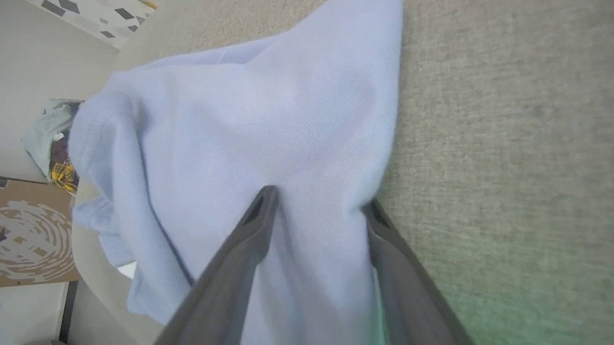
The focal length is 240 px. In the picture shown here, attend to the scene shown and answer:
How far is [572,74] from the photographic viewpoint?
0.06 m

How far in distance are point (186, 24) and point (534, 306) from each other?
294mm

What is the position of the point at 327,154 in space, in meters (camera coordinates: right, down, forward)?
(0.008, -0.007, 0.099)

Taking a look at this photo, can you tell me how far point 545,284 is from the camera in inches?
2.45

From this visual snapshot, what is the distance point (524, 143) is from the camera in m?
0.07

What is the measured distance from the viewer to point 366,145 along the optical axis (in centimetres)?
9.0

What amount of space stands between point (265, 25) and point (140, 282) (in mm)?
205

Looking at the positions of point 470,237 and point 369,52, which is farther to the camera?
point 369,52

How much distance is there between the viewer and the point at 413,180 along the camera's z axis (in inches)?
3.39

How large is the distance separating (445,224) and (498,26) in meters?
0.07

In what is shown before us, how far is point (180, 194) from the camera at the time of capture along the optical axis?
0.14m

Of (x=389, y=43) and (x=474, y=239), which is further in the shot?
(x=389, y=43)

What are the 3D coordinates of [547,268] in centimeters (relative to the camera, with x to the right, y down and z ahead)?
(6.6, 2.7, 6.2)

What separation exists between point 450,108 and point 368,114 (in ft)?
0.09

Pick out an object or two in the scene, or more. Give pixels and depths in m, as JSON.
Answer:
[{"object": "counter", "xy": [504, 144], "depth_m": 0.071}, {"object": "garment", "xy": [249, 120], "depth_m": 0.120}]

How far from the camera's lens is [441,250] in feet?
0.26

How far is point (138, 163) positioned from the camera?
155mm

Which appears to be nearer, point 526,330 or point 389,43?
point 526,330
